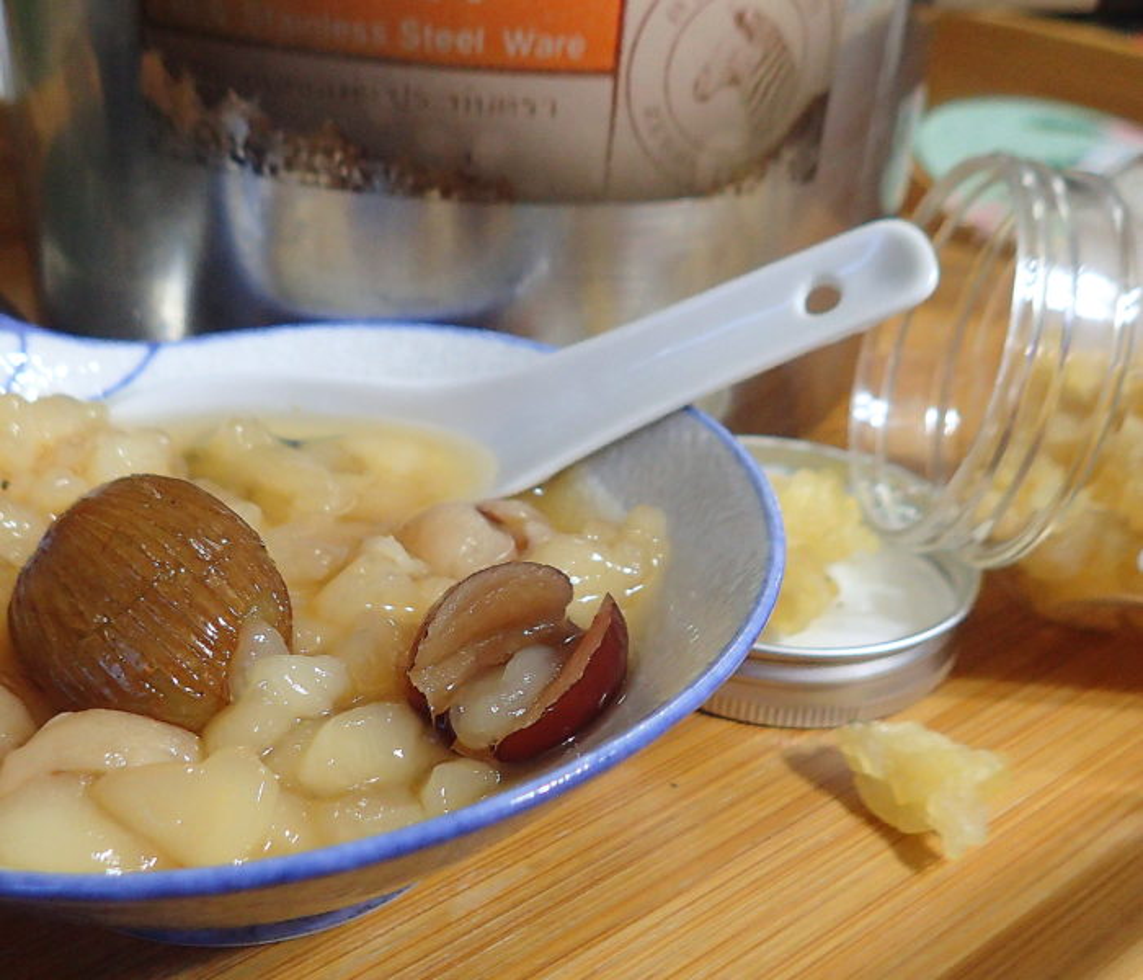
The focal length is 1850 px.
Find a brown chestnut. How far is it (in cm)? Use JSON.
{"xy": [142, 601], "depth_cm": 20.2}
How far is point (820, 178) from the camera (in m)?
0.28
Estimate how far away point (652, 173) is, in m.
0.26
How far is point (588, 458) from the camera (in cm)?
25.3
